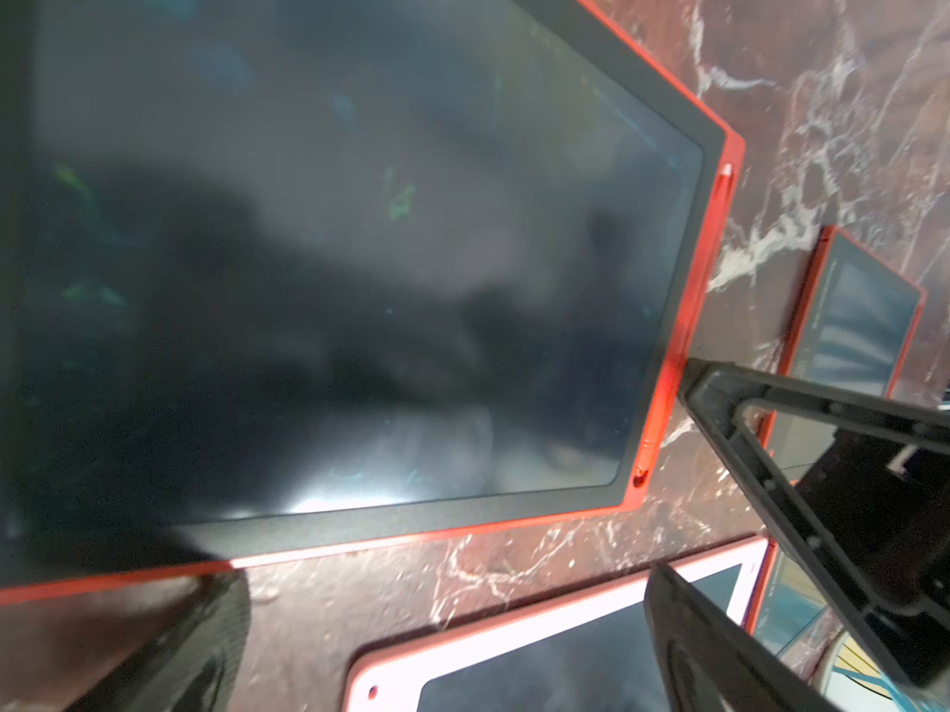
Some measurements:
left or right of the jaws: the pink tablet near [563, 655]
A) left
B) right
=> B
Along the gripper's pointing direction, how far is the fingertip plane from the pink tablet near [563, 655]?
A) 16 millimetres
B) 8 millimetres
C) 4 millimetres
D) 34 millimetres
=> D
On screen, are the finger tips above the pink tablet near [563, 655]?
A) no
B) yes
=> B
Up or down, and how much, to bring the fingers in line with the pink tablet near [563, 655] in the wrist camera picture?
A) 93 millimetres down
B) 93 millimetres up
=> A
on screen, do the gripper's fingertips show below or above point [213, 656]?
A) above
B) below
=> A
